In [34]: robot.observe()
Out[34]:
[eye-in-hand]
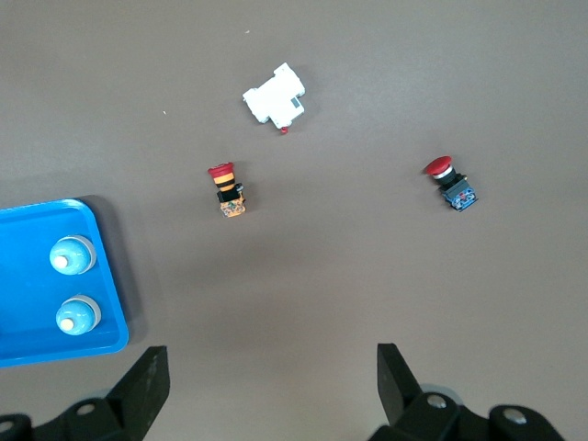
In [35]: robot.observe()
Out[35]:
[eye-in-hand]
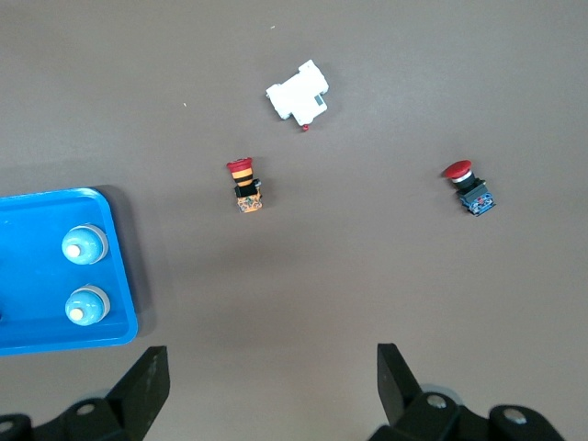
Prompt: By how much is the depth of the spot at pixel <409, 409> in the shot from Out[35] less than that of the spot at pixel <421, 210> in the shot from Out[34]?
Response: 0.439 meters

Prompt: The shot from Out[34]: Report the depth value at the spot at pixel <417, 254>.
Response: 0.558 meters

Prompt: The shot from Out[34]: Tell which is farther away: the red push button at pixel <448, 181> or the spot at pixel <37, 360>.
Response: the spot at pixel <37, 360>

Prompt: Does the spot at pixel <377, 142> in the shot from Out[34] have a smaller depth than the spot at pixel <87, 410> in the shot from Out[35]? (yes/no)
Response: no

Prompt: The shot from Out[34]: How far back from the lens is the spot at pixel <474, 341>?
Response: 0.588 meters

